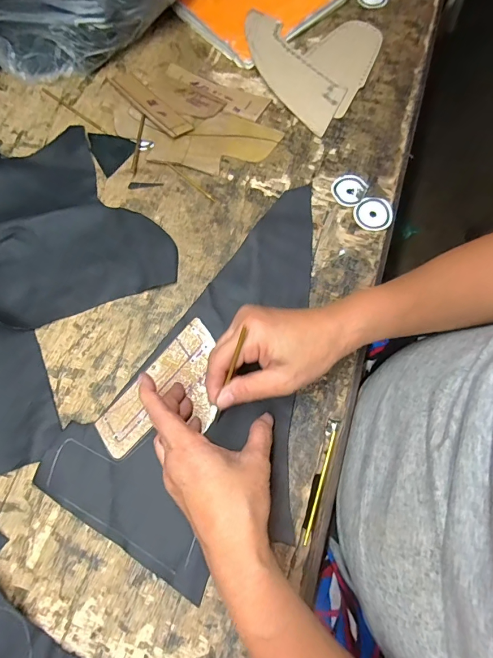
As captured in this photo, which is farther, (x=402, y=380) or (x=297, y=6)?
(x=297, y=6)

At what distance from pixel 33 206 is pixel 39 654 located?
38.6 centimetres

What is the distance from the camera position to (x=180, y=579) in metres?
0.292

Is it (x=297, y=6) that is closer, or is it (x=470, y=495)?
(x=470, y=495)

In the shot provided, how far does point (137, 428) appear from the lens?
32.6 cm

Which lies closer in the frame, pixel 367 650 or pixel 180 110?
pixel 367 650

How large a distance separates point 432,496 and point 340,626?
18.4cm

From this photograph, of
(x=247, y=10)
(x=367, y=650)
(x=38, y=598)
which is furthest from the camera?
(x=247, y=10)

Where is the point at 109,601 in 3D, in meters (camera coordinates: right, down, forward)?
(-0.106, 0.210, 0.290)

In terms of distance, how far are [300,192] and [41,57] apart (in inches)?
13.62

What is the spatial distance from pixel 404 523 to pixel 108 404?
251 mm

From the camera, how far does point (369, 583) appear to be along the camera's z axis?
0.277 metres

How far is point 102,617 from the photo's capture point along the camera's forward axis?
11.27 inches

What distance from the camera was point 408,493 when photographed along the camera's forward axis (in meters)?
0.263

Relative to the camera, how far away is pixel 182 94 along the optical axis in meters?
0.445

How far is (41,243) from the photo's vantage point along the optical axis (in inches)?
14.74

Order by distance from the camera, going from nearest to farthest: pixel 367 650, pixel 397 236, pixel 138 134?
1. pixel 367 650
2. pixel 138 134
3. pixel 397 236

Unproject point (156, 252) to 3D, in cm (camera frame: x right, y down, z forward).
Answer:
(-9.0, -7.6, 37.8)

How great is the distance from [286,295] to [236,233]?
0.084 metres

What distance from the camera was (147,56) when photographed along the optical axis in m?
0.466

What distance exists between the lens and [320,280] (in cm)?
37.8

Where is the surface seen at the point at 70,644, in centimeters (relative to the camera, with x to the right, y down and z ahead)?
(-13.2, 23.6, 28.0)

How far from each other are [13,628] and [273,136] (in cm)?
50.6
